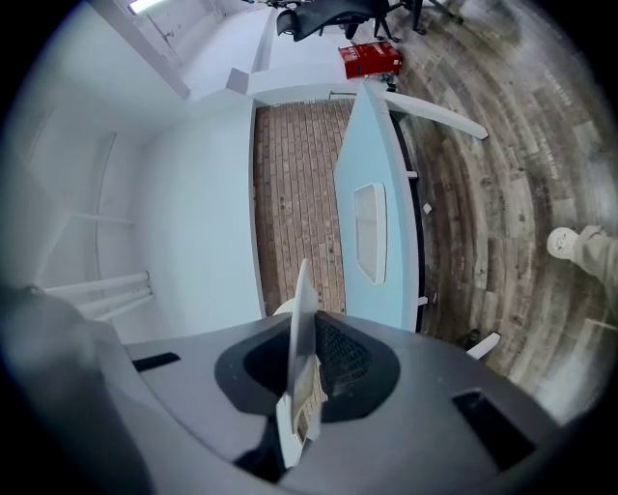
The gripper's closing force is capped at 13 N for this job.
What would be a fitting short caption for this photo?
Sideways gripper view of a room
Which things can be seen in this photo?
Gripper, table, white tray, brick-patterned panel, red box, chair, wood-look floor
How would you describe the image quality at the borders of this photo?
The borders are dark and rounded, with wide-angle distortion.
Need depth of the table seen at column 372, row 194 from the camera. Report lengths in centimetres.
42.6 cm
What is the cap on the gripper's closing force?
13 N
